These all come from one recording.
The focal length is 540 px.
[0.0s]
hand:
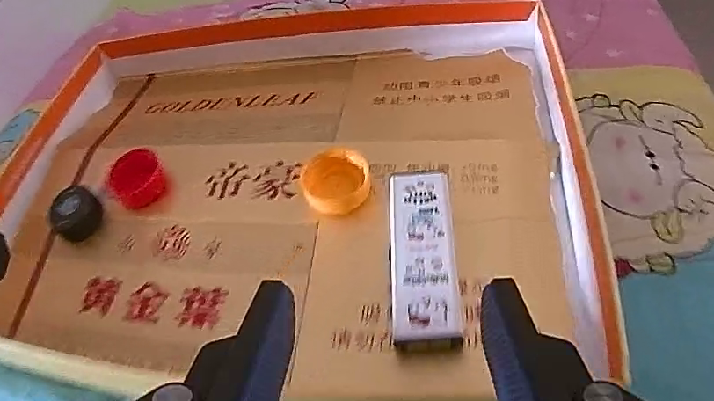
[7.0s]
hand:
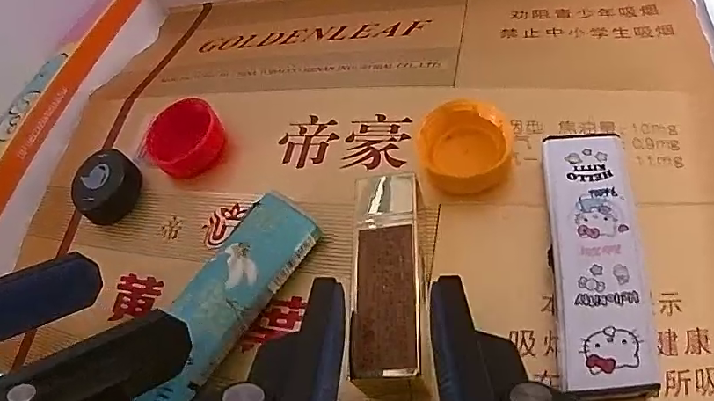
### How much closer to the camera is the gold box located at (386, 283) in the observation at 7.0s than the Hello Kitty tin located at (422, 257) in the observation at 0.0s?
68 mm.

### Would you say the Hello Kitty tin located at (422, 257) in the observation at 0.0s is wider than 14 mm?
Yes.

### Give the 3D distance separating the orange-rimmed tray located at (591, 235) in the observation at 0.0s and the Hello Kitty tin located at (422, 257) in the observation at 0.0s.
Roughly 64 mm.

